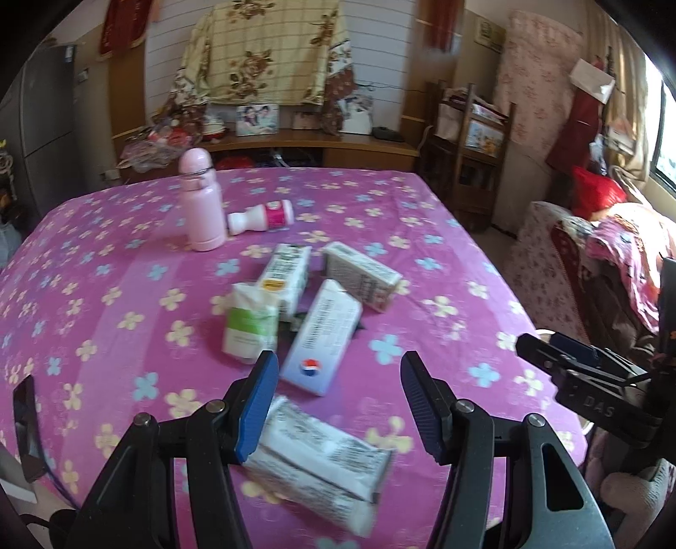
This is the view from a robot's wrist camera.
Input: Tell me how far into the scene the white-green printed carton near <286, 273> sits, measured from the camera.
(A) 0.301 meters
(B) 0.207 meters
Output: A
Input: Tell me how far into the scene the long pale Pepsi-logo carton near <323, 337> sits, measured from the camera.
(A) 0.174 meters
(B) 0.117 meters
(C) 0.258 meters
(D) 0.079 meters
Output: C
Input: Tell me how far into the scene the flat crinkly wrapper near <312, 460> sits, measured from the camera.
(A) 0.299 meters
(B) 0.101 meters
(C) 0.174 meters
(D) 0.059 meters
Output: C
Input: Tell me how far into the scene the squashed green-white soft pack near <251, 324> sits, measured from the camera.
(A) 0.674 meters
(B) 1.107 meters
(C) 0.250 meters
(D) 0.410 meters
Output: C
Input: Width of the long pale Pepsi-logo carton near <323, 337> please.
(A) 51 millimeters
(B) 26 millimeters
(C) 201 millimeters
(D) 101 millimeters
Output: A
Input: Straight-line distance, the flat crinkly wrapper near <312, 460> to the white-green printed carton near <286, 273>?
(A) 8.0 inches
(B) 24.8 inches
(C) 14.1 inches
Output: A
